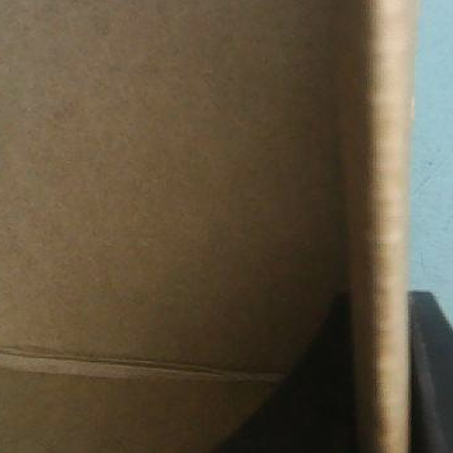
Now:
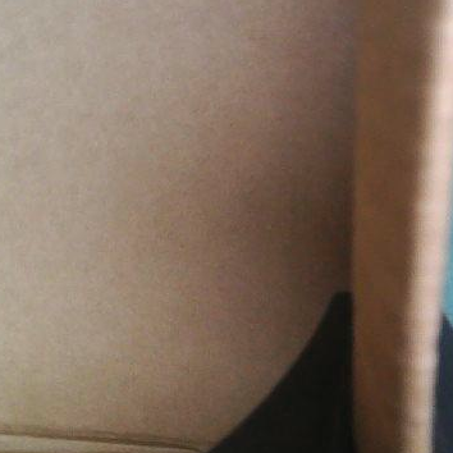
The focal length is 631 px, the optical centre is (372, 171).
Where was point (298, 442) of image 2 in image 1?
on the gripper
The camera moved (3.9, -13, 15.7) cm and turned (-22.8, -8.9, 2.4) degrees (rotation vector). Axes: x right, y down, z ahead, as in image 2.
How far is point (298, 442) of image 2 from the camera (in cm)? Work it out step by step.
In image 1: it moves with the camera, so can't triangulate
Depth ≈ 7.2 cm
